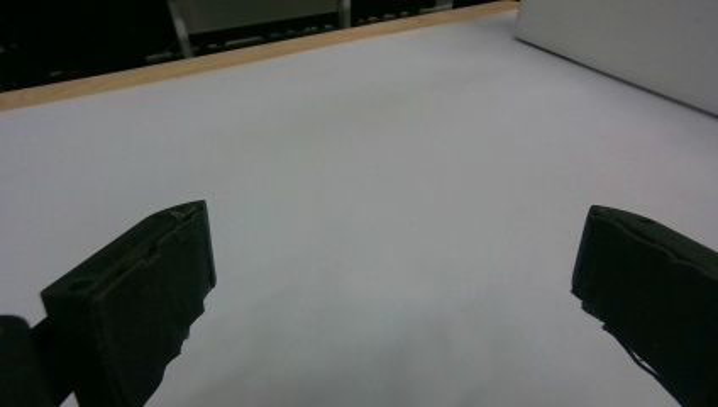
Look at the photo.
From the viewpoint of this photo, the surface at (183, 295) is eight centimetres away.
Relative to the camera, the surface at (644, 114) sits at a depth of thirty-two centimetres.
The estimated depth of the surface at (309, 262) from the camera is twenty centimetres.
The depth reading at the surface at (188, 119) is thirty centimetres.
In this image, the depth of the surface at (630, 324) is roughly eight centimetres.
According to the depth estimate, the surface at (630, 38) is thirty-five centimetres from the camera.
